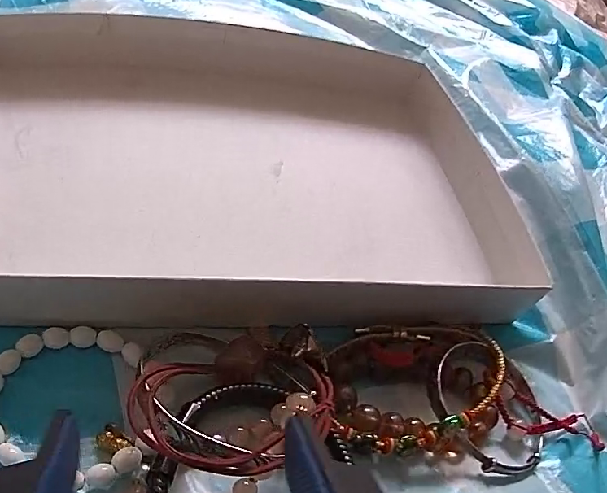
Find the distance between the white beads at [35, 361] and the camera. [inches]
Approx. 6.1in
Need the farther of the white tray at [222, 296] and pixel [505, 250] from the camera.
Pixel [505, 250]
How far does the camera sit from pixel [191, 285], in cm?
Approx. 16.1cm
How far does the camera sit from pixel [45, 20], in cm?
Approx. 23.7cm
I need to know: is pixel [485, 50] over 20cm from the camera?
Yes
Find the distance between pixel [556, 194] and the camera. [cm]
Approx. 29.5cm
